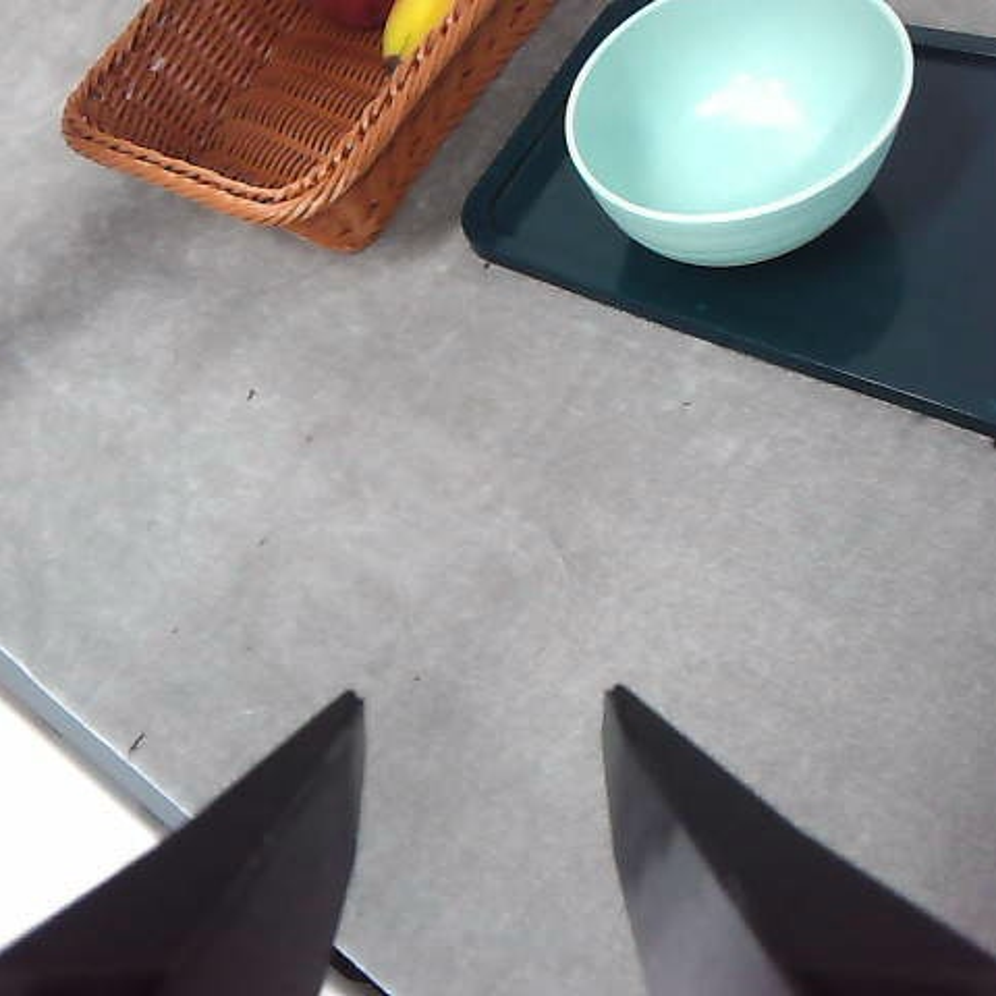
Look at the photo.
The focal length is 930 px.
TCP delta to the tray seen at (963,299) (mm): right: 170, then up: 17, then forward: 228
the bowl seen at (733,123) horizontal offset from tool tip (mm): right: 105
hand lateral shift for the banana seen at (405,40) (mm): left: 33
the banana seen at (405,40) z-depth (mm): 421
tool tip to the bowl seen at (733,123) along axis (mm): 313
